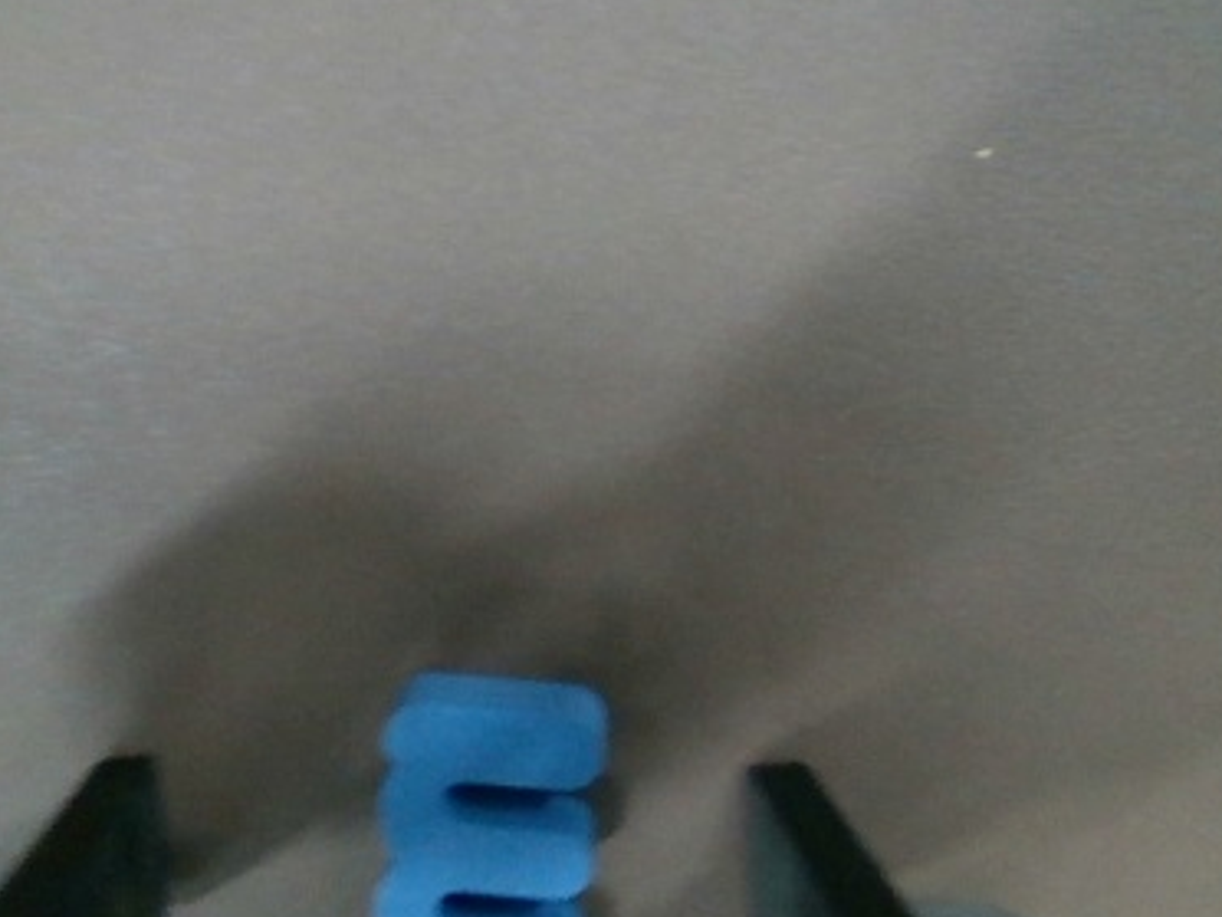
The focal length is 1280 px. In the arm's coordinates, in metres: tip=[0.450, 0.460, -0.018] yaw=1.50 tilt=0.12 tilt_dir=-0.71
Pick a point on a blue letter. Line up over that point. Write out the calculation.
Blue letter: pixel (487, 833)
Going straight down, the gripper lands at: (459, 793)
Offset right in the image ≈ 0.006 m
Offset up in the image ≈ 0.010 m (measured in the arm's xy plane; from this camera angle, the point appears below the landing spot)
Image right, in the arm's axes = (cos(yaw), sin(yaw)) = (cos(1.50), sin(1.50)) = (0.071, 0.997)
Image up, in the arm's axes = (-sin(yaw), cos(yaw)) = (-0.997, 0.071)
Move = offset right × image right + offset up × image up = 0.006 × (0.071, 0.997) + 0.010 × (-0.997, 0.071) = (-0.010, 0.007) m
New position = tip + move = (0.450, 0.460) + (-0.010, 0.007) = (0.440, 0.467) m
Distance to move = √((-0.010)² + 0.007²) = 0.012 m
Already lined up (within 0.02 m)? 0.012 < 0.02, so yes
